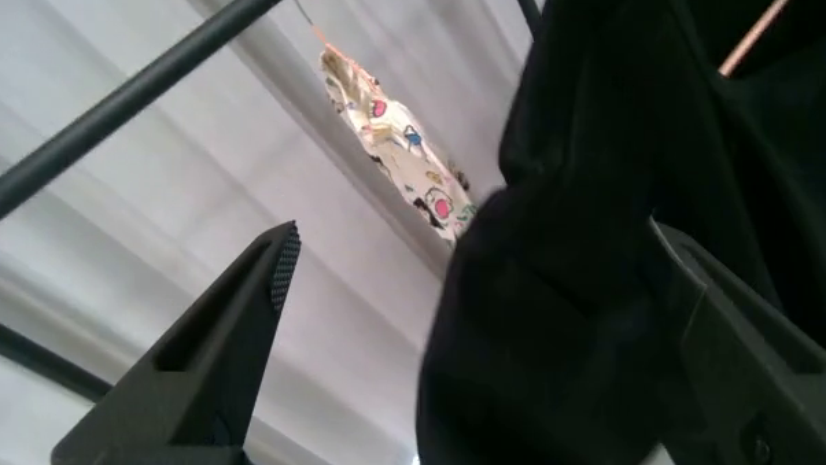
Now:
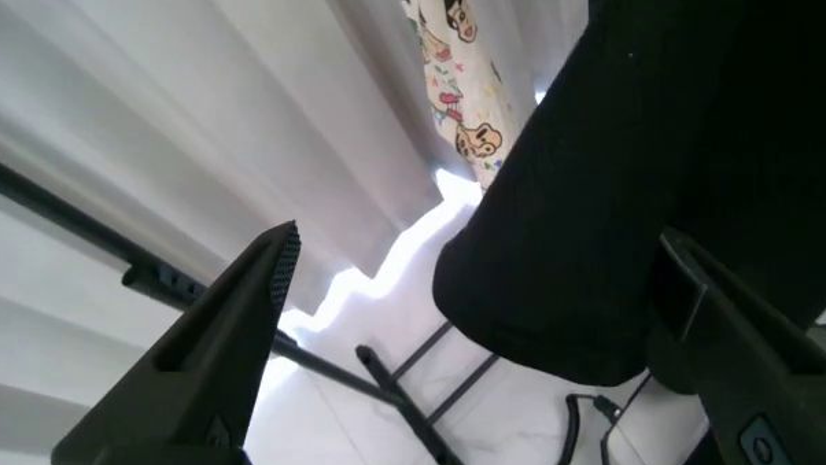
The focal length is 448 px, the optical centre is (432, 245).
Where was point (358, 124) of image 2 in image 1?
[419, 305]
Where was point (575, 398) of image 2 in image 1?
out of view
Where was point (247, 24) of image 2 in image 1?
[320, 245]
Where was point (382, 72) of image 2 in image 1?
[434, 257]
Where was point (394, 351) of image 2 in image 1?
out of view
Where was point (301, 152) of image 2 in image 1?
[371, 339]
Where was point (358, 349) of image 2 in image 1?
out of view
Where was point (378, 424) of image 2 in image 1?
out of view
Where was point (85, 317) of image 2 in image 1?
out of view
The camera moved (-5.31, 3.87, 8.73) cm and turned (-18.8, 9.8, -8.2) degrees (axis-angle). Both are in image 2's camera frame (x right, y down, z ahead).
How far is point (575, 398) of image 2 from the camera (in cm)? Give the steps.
In image 1: out of view, so can't triangulate
Depth ≈ 90.8 cm
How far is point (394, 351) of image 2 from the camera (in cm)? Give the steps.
In image 1: out of view, so can't triangulate
Depth ≈ 111.5 cm
